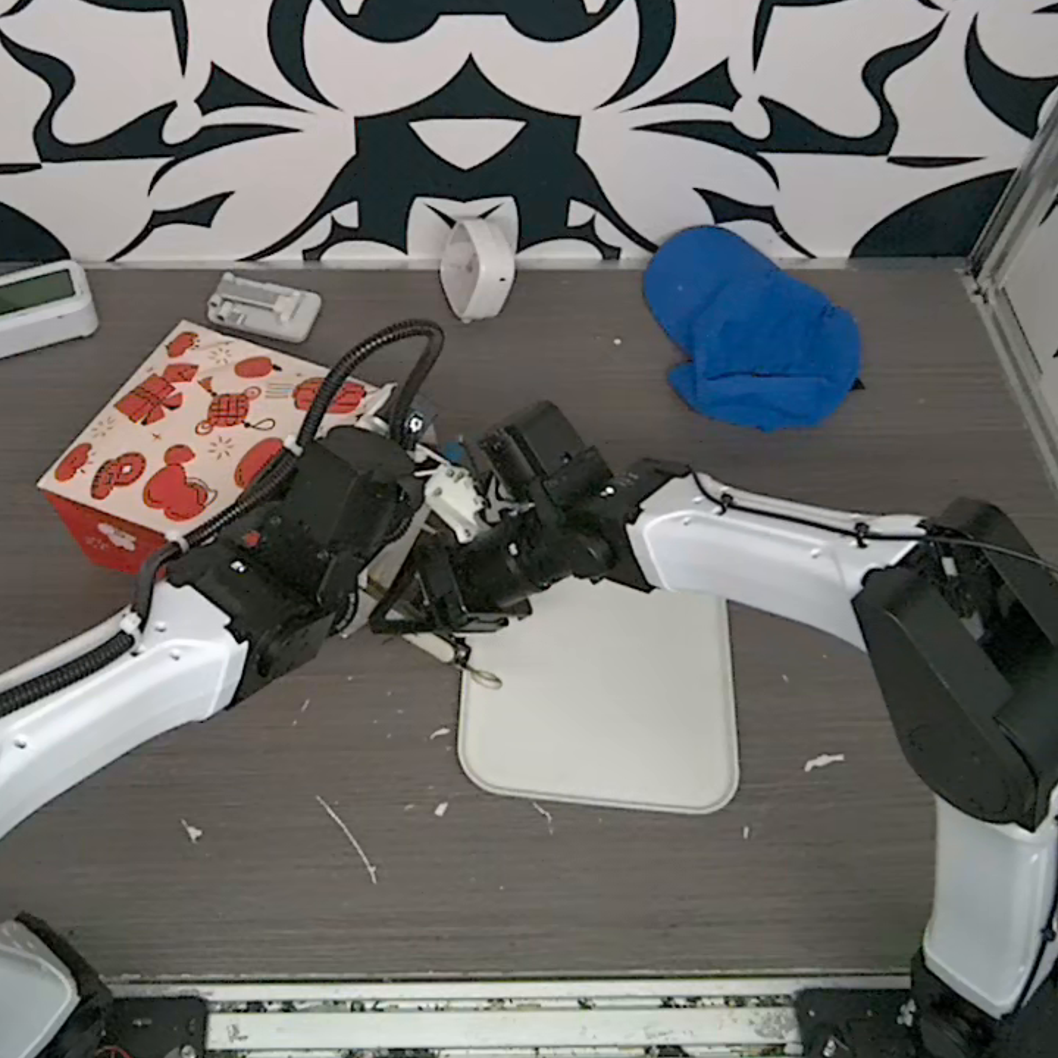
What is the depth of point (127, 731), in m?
0.54
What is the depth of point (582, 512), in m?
0.72
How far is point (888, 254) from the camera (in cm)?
126.0
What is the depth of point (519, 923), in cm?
81.2
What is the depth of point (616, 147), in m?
1.17
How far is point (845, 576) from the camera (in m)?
0.55
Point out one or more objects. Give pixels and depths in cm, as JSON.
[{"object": "blue cap", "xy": [764, 346], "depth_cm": 114.7}]
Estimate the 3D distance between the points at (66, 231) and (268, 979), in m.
0.80
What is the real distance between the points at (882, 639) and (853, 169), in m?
0.80
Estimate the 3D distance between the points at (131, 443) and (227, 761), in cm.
27.0
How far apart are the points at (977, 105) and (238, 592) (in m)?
0.94
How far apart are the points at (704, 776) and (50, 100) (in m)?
0.87
